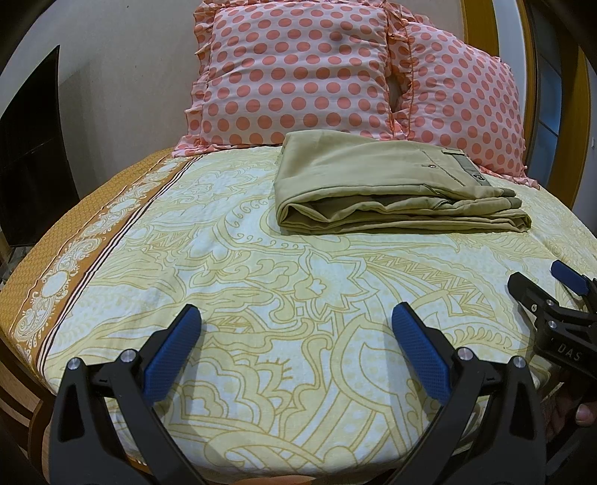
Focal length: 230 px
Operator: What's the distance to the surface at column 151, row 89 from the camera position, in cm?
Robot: It's roughly 44.5 centimeters from the lens.
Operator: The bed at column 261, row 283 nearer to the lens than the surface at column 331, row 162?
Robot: yes
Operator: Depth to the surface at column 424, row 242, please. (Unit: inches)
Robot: That's 6.6 inches.
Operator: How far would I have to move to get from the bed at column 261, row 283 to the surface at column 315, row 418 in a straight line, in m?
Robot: That's roughly 0.082 meters.
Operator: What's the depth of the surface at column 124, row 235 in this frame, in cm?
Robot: The camera is 17.5 centimeters from the surface at column 124, row 235.
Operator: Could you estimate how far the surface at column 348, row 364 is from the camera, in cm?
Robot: It's roughly 9.3 centimeters from the lens.
